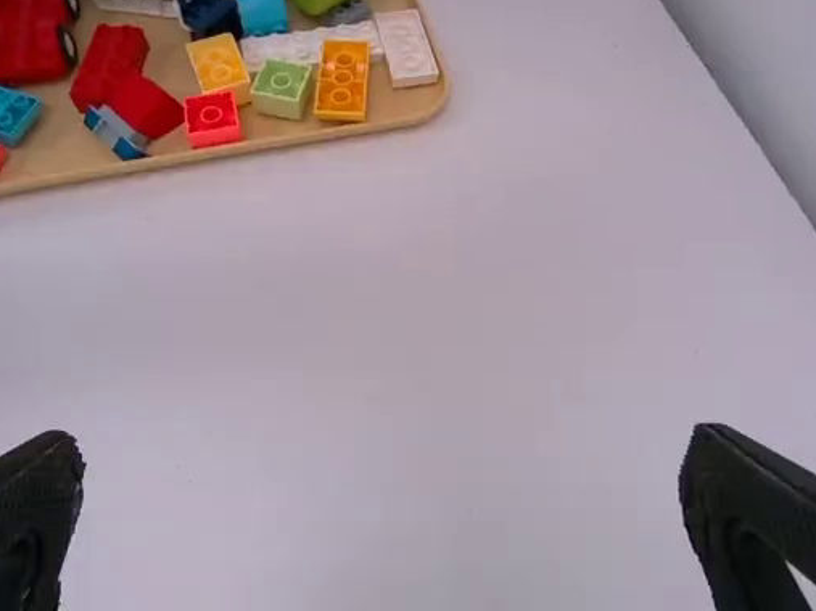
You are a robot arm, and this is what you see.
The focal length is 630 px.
From the camera's viewpoint, would 'go left of the orange-yellow block seen at (342,84)' be a good hint for finding the wheel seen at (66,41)? Answer: yes
To get the wheel sliding away from the yellow block seen at (216,63), which side of it do I hit, right or left, camera view? Answer: right
Sorting the image centre and the yellow block seen at (216,63) by x ascending, which comes first, the object or the centre? Answer: the object
